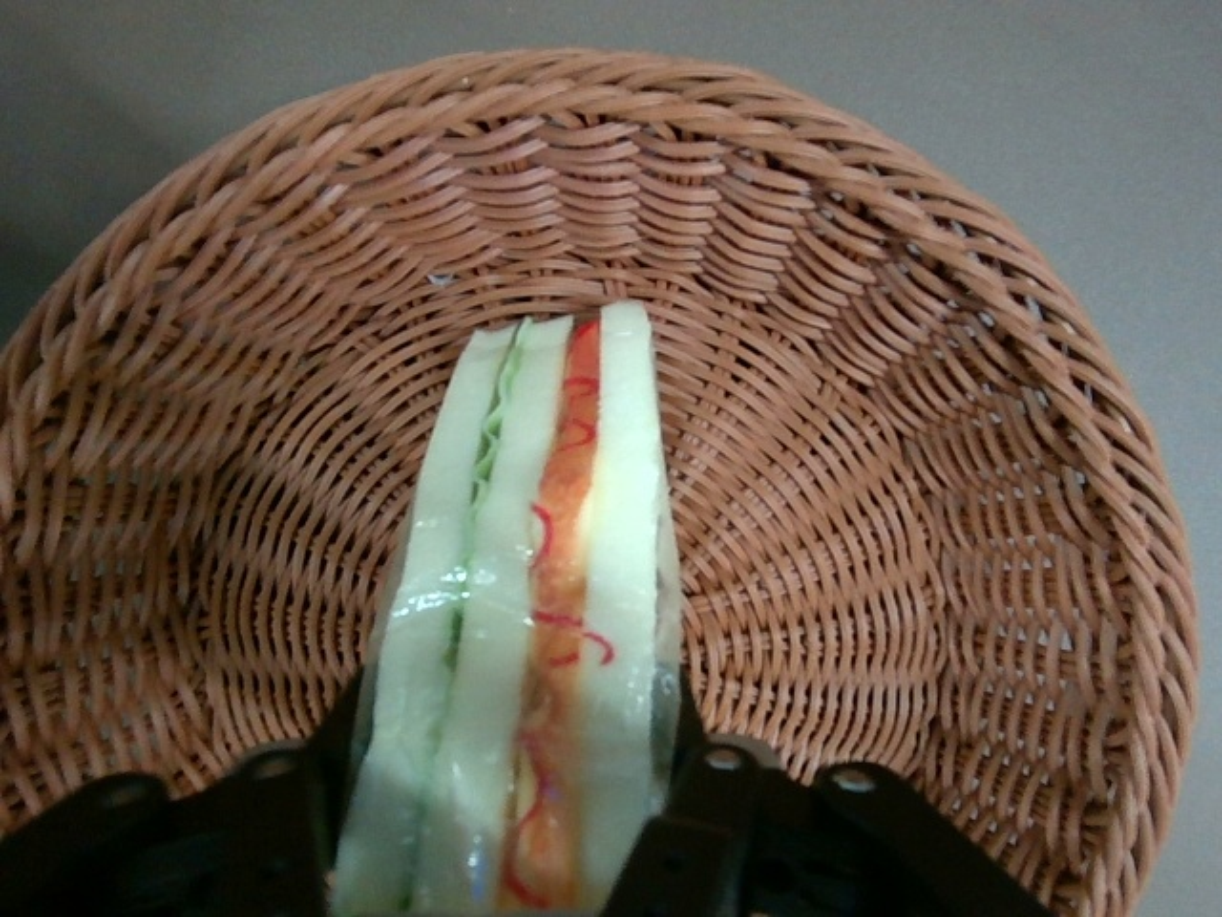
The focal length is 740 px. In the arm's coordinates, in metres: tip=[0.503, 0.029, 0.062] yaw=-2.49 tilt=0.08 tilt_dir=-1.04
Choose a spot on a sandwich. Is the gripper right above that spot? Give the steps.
Sandwich: pixel (545, 574)
Going straight down, the gripper lands at: (561, 705)
Gap right in the picture ≈ -0.002 m
Gap up in the picture ≈ 0.034 m
Picture right, in the arm's axes = (cos(yaw), sin(yaw)) = (cos(-2.49), sin(-2.49)) = (-0.795, -0.606)
Picture up, in the arm's axes = (-sin(yaw), cos(yaw)) = (0.606, -0.795)
Move = gap right · picture right + gap up · picture up = -0.002 · (-0.795, -0.606) + 0.034 · (0.606, -0.795) = (0.022, -0.026) m
Target = tip + move = (0.503, 0.029) + (0.022, -0.026) = (0.525, 0.003) m
Distance to move = √(0.022² + (-0.026)²) = 0.034 m
Lined up (within 0.02 m)? 0.034 ≥ 0.02, so no
